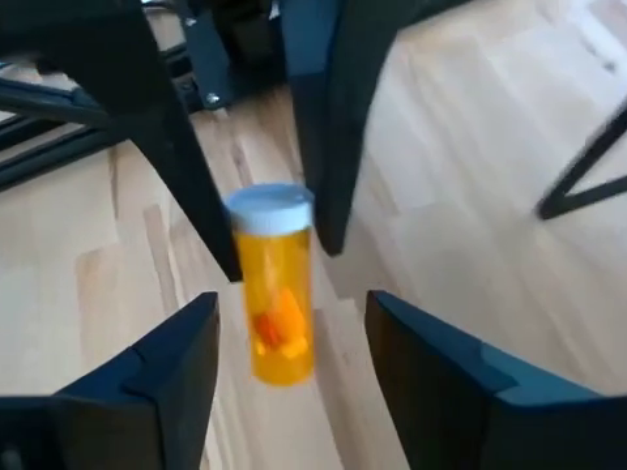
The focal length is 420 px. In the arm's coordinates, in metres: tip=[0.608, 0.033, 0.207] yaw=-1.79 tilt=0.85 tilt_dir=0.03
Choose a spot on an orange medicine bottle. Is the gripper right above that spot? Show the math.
Orange medicine bottle: at (269, 208)
Spot straight below the gripper: (306, 317)
Gap right in the picture ~ -0.006 m
Gap up in the picture ~ 0.026 m
Picture right, in the arm's axes = (cos(yaw), sin(yaw)) = (cos(-1.79), sin(-1.79)) = (-0.217, -0.976)
Picture up, in the arm's axes = (-sin(yaw), cos(yaw)) = (0.976, -0.217)
Move = gap right * picture right + gap up * picture up = -0.006 * (-0.217, -0.976) + 0.026 * (0.976, -0.217) = (0.027, 0.000) m
Target = tip + move = (0.608, 0.033) + (0.027, 0.000) = (0.635, 0.033) m
Length of the move = sqrt(0.027**2 + 0.000**2) = 0.027 m
Lined up (within 0.02 m)? 0.027 >= 0.02, so no
